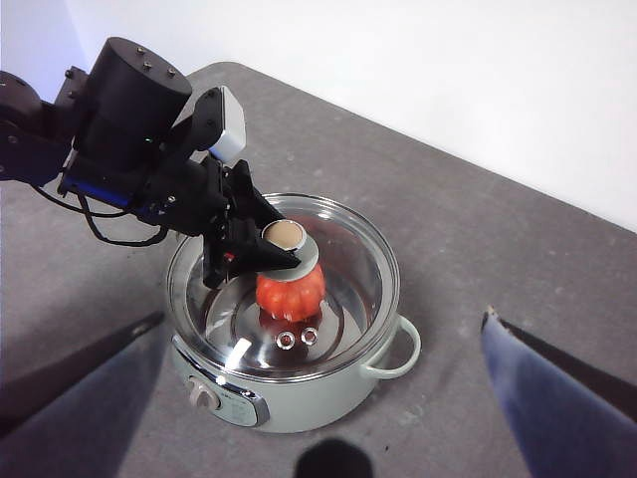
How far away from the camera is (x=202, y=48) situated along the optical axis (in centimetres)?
109.2

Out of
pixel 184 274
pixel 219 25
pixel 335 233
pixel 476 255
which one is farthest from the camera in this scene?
pixel 219 25

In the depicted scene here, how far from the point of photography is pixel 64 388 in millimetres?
84

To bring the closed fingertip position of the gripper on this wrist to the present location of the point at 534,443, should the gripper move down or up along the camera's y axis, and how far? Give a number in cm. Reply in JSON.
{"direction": "down", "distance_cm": 2.2}

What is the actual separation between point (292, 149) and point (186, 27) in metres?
0.493

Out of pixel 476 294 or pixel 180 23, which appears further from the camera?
pixel 180 23

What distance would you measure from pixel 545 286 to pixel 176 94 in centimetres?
56.0

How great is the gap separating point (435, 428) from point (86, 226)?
22.39 inches

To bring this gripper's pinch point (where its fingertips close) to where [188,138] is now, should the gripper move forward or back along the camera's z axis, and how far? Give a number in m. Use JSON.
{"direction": "forward", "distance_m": 0.197}

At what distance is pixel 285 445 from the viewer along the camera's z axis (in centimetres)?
48.3

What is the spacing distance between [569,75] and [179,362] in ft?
2.132

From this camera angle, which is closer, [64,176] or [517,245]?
[64,176]

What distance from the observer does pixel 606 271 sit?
667 millimetres

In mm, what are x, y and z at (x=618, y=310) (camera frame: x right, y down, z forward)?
(402, 100, 621)

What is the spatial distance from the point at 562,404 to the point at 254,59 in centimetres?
104.2

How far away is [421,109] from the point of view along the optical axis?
841 millimetres

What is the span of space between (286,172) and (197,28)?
0.518 meters

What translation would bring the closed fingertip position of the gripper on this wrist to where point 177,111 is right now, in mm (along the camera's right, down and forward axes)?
(-108, -118, 194)

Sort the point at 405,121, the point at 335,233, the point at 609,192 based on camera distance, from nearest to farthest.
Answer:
the point at 335,233, the point at 609,192, the point at 405,121

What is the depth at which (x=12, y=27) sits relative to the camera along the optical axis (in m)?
1.188

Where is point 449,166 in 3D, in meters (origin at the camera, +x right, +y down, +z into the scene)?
(0.225, -0.130, 0.824)

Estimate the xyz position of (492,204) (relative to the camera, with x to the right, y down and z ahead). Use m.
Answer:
(0.279, -0.055, 0.759)

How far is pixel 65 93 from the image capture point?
1.047 ft

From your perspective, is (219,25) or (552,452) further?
(219,25)

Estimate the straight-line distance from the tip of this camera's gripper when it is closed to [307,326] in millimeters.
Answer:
398

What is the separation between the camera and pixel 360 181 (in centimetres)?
78.5

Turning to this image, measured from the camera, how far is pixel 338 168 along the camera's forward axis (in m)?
0.807
